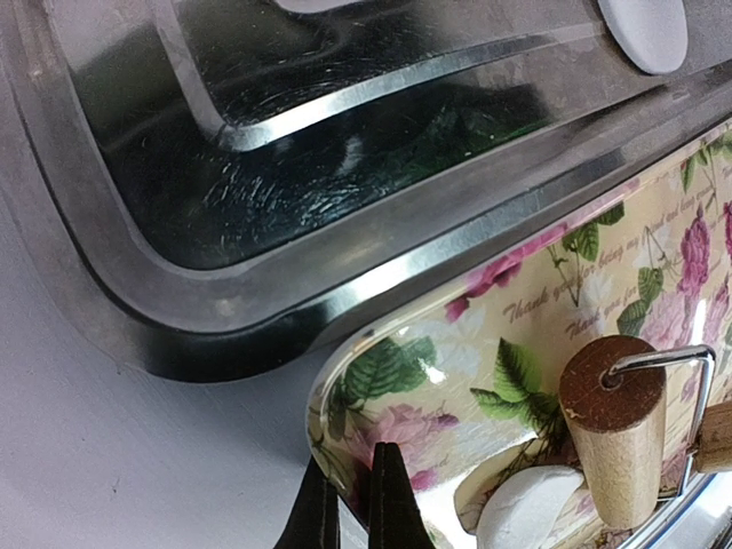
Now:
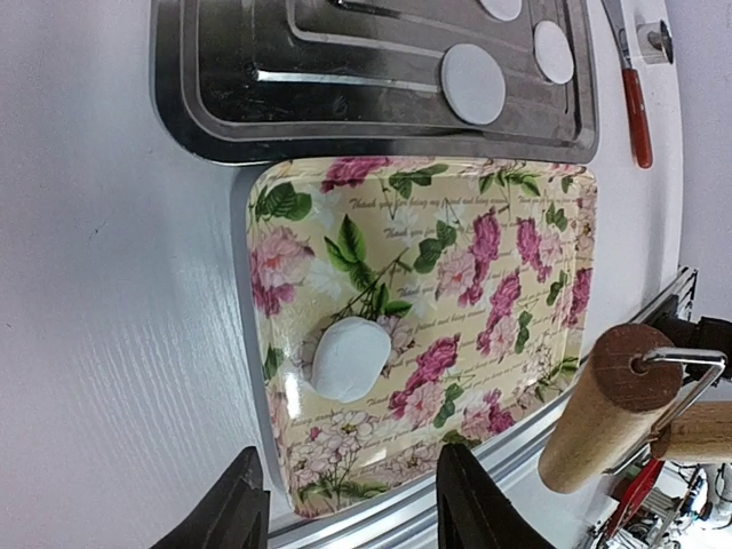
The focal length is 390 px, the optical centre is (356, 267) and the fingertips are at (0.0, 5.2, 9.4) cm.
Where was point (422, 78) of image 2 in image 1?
[570, 14]
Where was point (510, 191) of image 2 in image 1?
[714, 167]
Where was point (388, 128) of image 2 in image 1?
[548, 142]
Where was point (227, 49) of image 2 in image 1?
[154, 117]
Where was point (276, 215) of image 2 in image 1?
[374, 396]
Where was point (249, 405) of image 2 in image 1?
out of view
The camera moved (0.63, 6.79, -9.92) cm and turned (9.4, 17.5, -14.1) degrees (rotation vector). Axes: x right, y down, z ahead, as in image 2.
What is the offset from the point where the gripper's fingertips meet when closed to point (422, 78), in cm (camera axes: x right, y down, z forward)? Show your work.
Same point in image 1: (570, 14)
Lens distortion: large, but it has little effect on this depth
With the camera's turn undone = (570, 14) rotated by (-9.4, -17.5, 14.1) degrees = (461, 154)
Shift in y = 154 − 78 = 76 px
Pixels from centre = 154 − 267 = -113 px
Depth = (focal length × move down − pixels from centre × move ahead) / shift = (390 × 6.79 − (-113) × (-9.92)) / 76 = (2648.1 − 1120.96) / 76 = 1527.14 / 76 = 20.1 cm
Right of the camera ≈ 3.8 cm
Down from the camera ≈ -10.7 cm
From the fingertips = (right, down, depth) − fingertips = (3.8, -10.7, 20.1) − (0.0, 5.2, 9.4) = (3.8, -15.9, 10.7) cm
Would the fingertips close on that exact spot? no
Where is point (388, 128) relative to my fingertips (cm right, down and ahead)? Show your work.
Same point in image 1: (548, 142)
Lens distortion: large, but it has little effect on this depth
With the camera's turn undone = (548, 142) rotated by (-9.4, -17.5, 14.1) degrees = (427, 248)
Shift in y = 248 − 128 = 120 px
Pixels from centre = 248 − 267 = -19 px
Depth = (focal length × move down − pixels from centre × move ahead) / shift = (390 × 6.79 − (-19) × (-9.92)) / 120 = (2648.1 − 188.48) / 120 = 2459.62 / 120 = 20.5 cm
Right of the camera ≈ 1.8 cm
Down from the camera ≈ -7.7 cm
From the fingertips = (right, down, depth) − fingertips = (1.8, -7.7, 20.5) − (0.0, 5.2, 9.4) = (1.8, -12.9, 11.1) cm
Would the fingertips close on that exact spot? no
